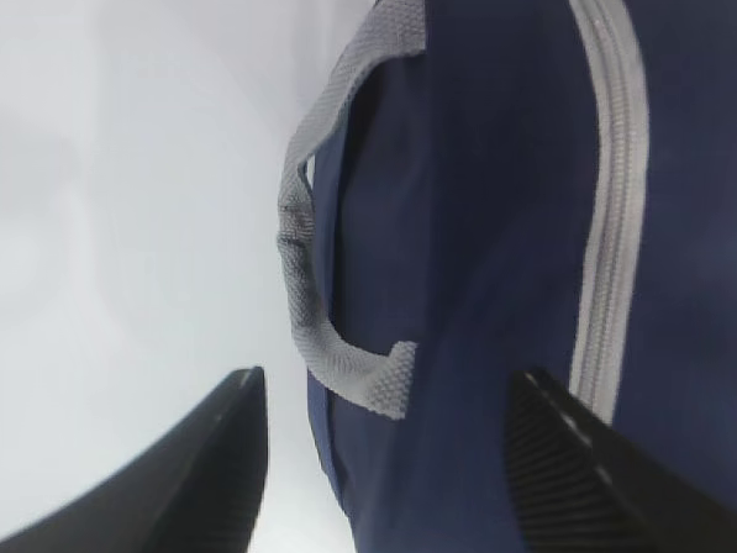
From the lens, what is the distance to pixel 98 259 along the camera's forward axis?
15.32 inches

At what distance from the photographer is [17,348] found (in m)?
0.39

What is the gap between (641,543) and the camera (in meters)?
0.07

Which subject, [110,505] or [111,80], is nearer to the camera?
[110,505]

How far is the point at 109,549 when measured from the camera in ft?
0.21

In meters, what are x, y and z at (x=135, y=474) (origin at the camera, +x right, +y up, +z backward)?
(-0.031, -0.026, -0.082)

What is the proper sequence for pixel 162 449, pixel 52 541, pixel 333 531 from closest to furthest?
1. pixel 52 541
2. pixel 162 449
3. pixel 333 531

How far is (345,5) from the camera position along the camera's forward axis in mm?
398

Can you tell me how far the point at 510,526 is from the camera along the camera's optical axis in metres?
0.15

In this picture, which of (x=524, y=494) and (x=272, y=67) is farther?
(x=272, y=67)

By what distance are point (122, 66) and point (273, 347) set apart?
0.689 ft

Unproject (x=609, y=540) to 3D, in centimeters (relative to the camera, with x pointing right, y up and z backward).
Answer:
(2.8, -3.1, -7.3)

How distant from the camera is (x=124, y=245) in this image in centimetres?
38.9

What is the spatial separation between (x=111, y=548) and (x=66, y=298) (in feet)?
1.19

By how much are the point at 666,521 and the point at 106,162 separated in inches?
15.57

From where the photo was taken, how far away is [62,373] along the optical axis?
1.259ft

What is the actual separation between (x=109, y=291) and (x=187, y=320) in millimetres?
53

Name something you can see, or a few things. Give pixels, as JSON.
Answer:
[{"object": "handle", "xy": [309, 259]}, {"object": "bag", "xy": [499, 224]}]
